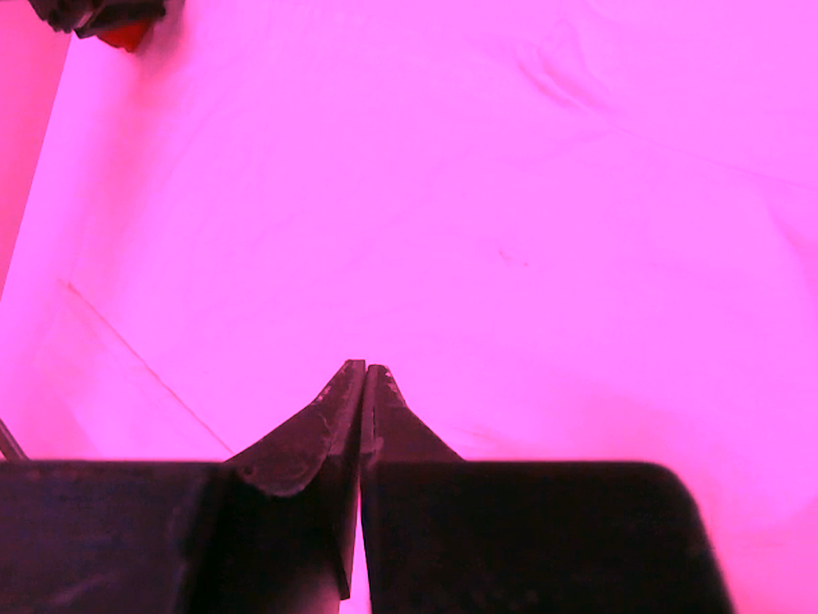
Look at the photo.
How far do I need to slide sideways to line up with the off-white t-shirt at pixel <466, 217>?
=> 4.9 cm right.
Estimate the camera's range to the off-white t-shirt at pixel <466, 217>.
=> 28.8 cm.
